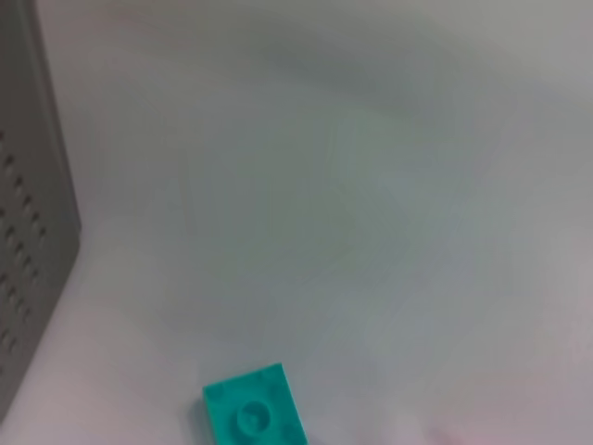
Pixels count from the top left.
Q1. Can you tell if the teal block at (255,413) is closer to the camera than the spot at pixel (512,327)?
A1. yes

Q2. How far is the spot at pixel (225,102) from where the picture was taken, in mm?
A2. around 285mm

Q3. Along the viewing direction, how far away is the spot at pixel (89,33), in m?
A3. around 0.287m

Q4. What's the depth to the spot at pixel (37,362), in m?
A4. around 0.215m

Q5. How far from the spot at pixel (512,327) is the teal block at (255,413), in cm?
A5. around 12.5cm

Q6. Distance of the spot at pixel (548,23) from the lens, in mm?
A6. around 358mm

